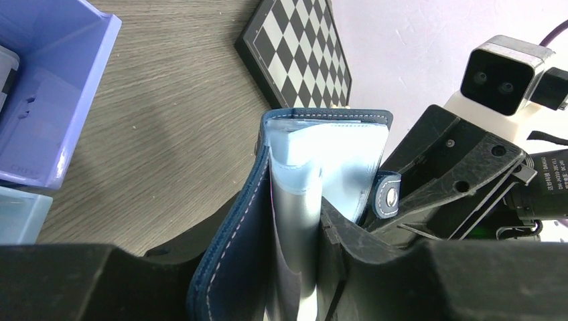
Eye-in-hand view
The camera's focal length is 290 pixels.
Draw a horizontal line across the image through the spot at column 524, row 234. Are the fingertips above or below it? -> The fingertips appear above the spot at column 524, row 234 in the image.
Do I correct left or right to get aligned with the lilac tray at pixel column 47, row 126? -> To reach the lilac tray at pixel column 47, row 126, the hand has to go left.
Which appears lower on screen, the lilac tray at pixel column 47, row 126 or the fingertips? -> The fingertips are lower in the photo.
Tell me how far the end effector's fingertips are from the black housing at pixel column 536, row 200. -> Measured at the fingertips, my distance to the black housing at pixel column 536, row 200 is 0.218 m.
